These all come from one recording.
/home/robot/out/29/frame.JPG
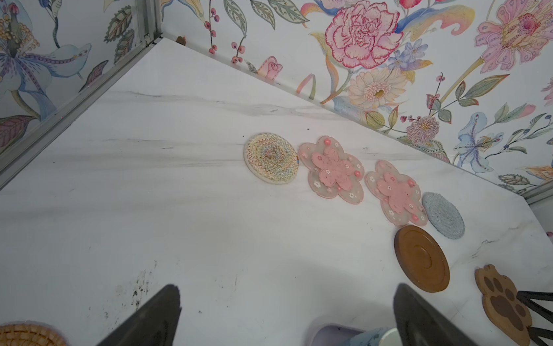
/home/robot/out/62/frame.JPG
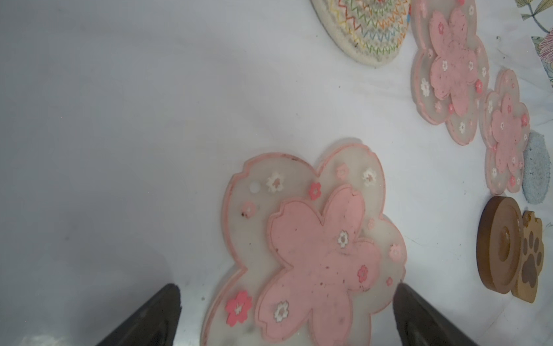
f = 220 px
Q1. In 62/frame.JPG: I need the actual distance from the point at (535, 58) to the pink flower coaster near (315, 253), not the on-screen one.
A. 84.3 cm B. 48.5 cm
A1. B.

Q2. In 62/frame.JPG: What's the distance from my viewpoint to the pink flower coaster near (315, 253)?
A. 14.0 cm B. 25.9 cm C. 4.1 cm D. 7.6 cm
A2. A.

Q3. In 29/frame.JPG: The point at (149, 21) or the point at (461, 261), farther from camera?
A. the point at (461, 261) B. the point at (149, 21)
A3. B.

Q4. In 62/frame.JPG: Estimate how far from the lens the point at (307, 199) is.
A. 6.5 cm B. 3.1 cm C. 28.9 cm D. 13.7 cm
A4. D.

